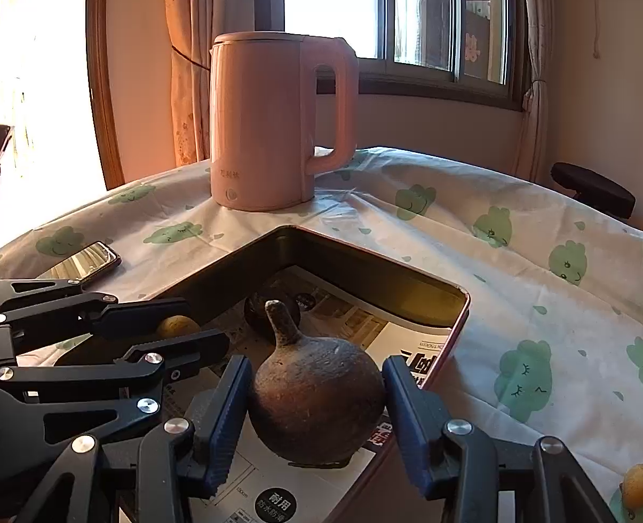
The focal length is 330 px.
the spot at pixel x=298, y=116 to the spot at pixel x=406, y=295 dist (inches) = 9.5
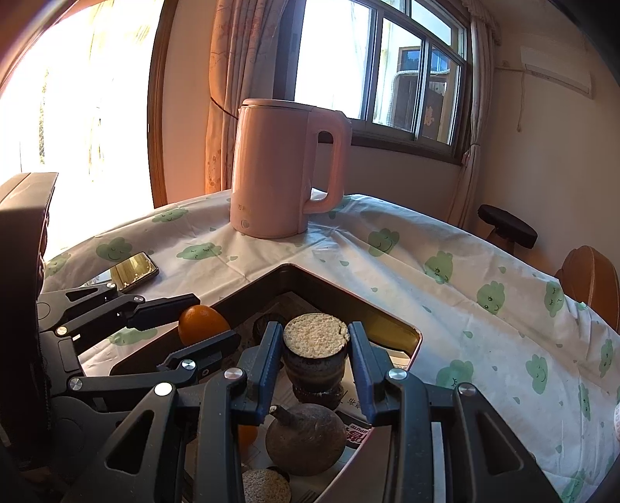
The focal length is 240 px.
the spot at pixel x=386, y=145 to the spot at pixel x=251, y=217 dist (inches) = 49.8
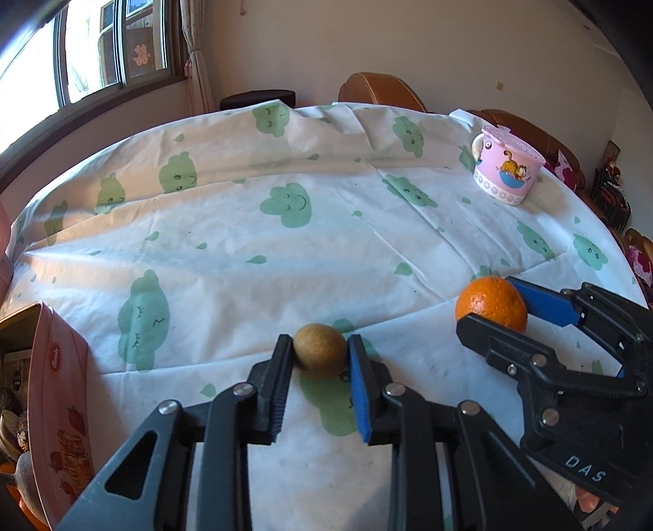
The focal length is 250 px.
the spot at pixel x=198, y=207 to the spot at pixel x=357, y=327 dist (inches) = 6.9
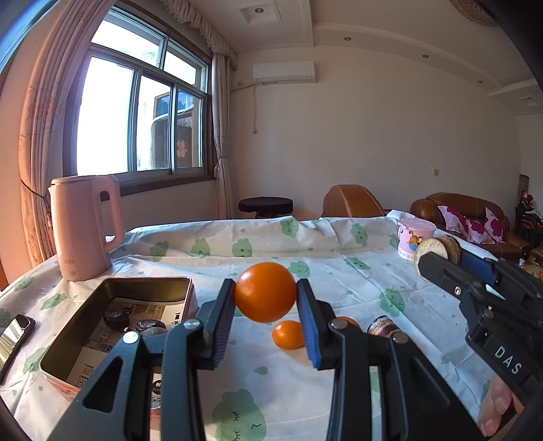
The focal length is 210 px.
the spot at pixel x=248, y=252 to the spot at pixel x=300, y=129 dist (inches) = 91.1
